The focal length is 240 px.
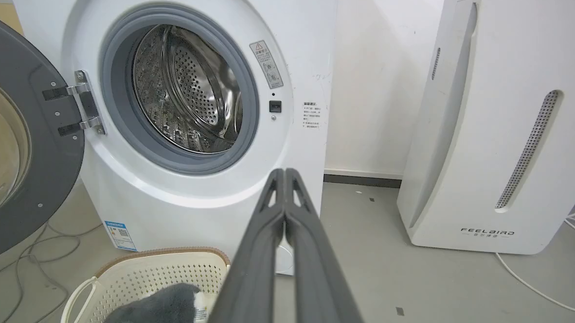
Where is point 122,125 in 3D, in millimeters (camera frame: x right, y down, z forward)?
(-363, -80, 512)

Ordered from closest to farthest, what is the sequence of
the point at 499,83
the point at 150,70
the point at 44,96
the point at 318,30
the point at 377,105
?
the point at 318,30 → the point at 44,96 → the point at 499,83 → the point at 150,70 → the point at 377,105

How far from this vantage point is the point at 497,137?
53.9cm

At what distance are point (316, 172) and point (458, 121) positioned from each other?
1.182 ft

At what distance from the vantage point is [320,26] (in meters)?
0.355

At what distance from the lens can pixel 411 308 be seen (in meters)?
0.585

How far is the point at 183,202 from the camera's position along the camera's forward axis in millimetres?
570

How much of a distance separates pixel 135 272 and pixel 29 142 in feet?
1.152

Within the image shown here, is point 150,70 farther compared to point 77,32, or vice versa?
point 150,70

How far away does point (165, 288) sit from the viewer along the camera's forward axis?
0.491m

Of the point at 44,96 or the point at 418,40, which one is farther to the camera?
the point at 418,40

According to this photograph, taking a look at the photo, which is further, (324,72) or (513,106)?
(513,106)

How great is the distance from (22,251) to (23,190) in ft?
1.774

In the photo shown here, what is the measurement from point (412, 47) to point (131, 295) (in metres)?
1.073

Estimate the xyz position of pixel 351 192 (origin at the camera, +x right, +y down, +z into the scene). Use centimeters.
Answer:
(27.2, 12.9, 101.9)

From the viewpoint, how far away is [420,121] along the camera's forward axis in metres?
0.723

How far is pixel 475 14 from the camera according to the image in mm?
478

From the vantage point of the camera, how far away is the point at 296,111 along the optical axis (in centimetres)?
42.0

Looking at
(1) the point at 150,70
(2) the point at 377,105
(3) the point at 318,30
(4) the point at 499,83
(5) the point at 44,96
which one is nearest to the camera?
(3) the point at 318,30

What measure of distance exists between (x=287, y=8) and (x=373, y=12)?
55.0 cm

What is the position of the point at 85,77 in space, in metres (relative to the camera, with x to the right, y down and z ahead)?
(-0.414, -0.172, 0.467)

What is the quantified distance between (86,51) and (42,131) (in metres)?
0.177

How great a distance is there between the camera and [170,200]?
0.571 metres
